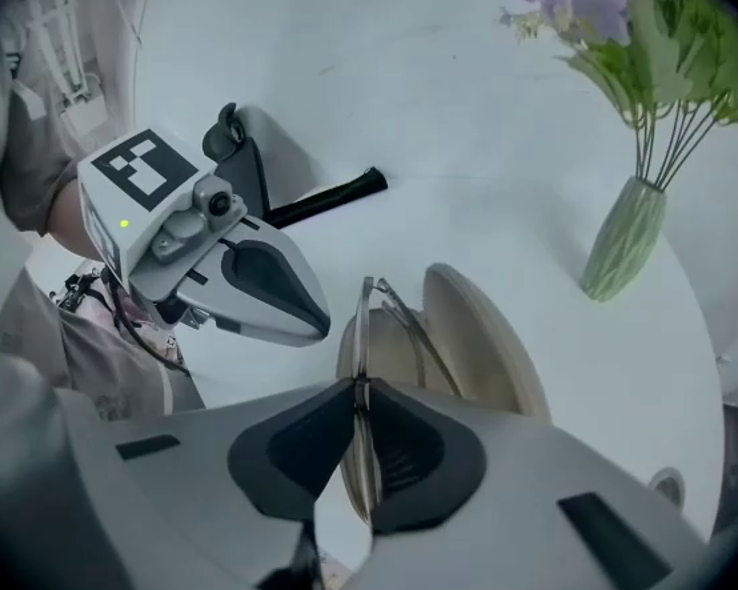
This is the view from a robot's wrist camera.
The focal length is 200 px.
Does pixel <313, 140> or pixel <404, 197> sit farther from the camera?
pixel <313, 140>
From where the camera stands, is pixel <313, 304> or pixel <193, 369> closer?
pixel <313, 304>
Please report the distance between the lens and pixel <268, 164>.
638 mm
